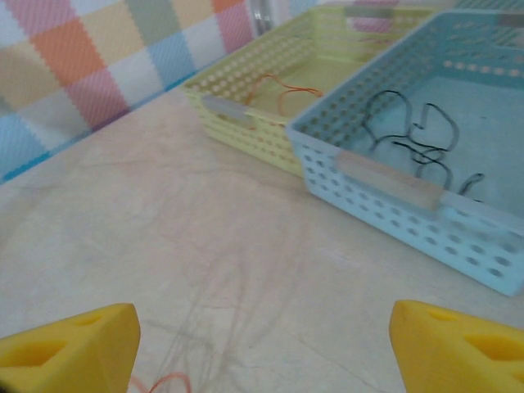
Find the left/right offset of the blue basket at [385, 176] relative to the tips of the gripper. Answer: For the fingers to line up with the blue basket at [385, 176], the hand should shift 3.3 in right.
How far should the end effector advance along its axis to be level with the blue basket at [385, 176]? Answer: The forward distance from the fingertips along the approach axis to the blue basket at [385, 176] is 5.3 in.
